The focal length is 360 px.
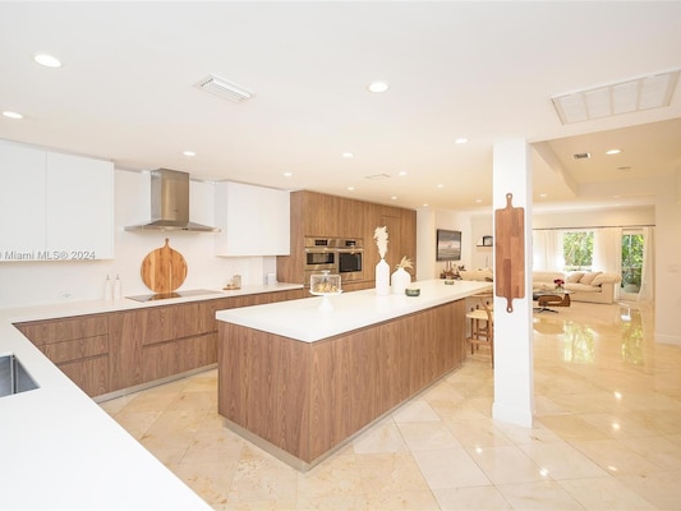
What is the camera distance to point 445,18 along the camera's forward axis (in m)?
1.38

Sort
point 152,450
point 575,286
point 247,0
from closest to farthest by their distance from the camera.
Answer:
point 247,0
point 152,450
point 575,286

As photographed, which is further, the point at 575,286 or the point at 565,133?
the point at 575,286

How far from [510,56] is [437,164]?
7.03ft

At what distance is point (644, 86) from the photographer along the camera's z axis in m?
1.96

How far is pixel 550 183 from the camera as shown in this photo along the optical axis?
468 cm

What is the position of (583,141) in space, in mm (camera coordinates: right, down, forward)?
(2345, -1105, 3492)

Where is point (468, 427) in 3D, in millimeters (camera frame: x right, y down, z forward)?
(1013, 1365, 2866)

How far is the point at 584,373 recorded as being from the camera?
401 centimetres

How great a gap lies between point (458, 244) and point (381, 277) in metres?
7.06

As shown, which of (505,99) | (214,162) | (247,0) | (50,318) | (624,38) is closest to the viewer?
(247,0)

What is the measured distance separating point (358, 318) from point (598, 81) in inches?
77.9

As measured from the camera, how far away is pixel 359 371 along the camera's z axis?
2.63 m

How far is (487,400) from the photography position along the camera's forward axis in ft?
11.1

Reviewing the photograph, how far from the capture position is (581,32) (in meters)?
1.48

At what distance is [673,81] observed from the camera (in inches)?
74.6

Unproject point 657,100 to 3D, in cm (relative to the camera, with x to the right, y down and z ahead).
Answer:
(186, -91, 212)

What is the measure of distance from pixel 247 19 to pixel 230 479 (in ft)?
8.02

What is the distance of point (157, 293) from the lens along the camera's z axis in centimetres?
428

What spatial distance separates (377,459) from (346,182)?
3.29 metres

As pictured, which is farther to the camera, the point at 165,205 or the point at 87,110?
the point at 165,205

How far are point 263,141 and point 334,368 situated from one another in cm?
188

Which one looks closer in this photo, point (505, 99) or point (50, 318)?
point (505, 99)
